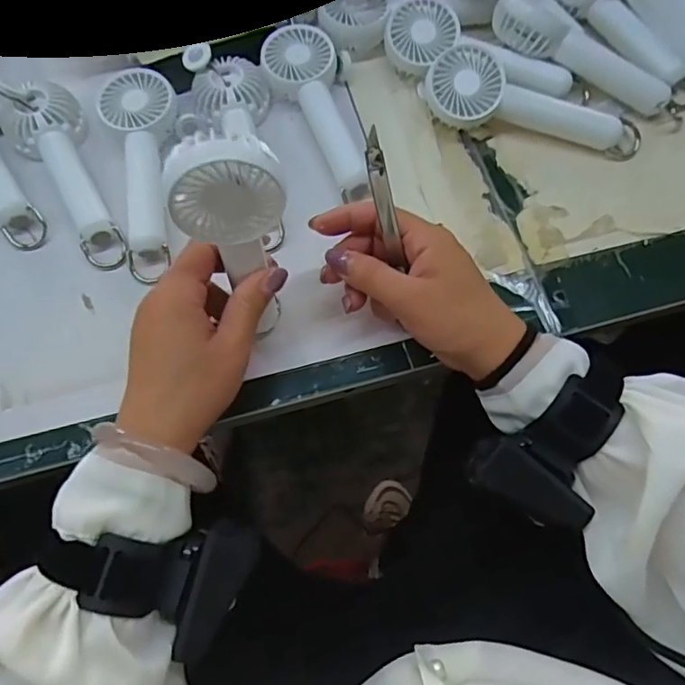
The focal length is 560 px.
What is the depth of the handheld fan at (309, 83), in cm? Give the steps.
Endpoints: (296, 24), (344, 203)
Physical size: about 14.1 cm
Size in pixels = sqrt((344 - 296)^2 + (203 - 24)^2) = 185 px
Depth = focal length * physical size / size in pixels = 560 * 14.1 / 185 = 42.7 cm
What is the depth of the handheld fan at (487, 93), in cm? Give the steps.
Endpoints: (439, 54), (633, 156)
Physical size: about 16.5 cm
Size in pixels = sqrt((633 - 439)^2 + (156 - 54)^2) = 219 px
Depth = focal length * physical size / size in pixels = 560 * 16.5 / 219 = 42.2 cm
